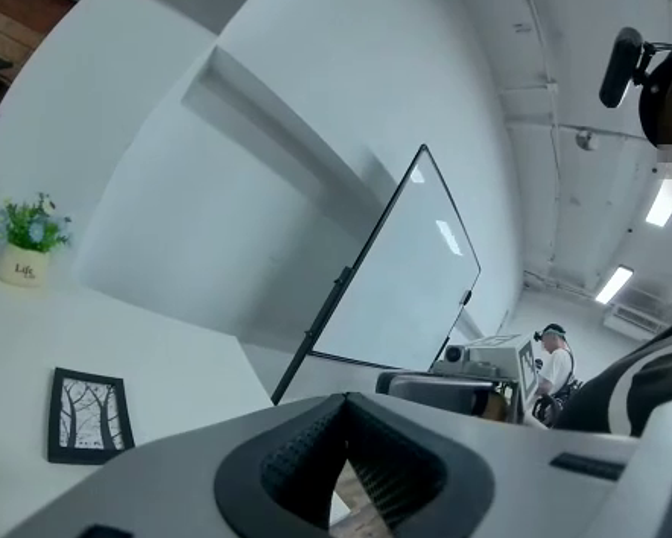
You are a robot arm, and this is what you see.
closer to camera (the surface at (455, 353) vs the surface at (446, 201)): surface at (455, 353)
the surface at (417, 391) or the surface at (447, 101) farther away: surface at (447, 101)
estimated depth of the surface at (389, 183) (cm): 95.7
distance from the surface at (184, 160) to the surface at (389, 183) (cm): 78.5
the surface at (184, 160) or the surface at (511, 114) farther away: surface at (511, 114)
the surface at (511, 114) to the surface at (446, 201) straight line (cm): 159.8
